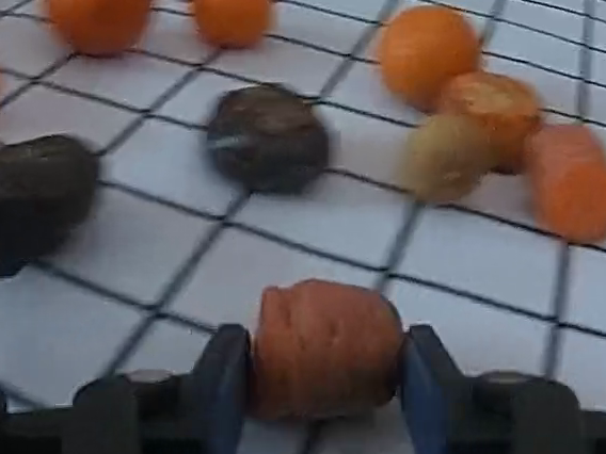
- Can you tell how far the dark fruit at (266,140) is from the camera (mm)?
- 228 millimeters
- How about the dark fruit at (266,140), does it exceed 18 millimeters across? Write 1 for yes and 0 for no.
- 1
